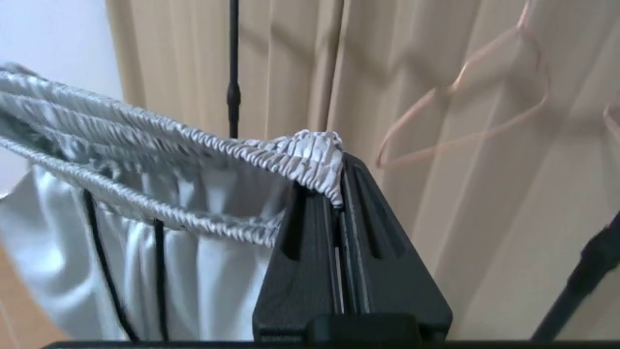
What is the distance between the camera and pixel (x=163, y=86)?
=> 1.210m.
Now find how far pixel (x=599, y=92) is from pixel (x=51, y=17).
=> 1.887m.
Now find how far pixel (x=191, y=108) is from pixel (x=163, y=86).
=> 0.175m.
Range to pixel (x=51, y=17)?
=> 1.348m.
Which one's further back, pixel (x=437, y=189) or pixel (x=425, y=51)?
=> Pixel (x=437, y=189).
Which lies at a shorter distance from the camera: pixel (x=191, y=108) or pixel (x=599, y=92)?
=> Pixel (x=599, y=92).
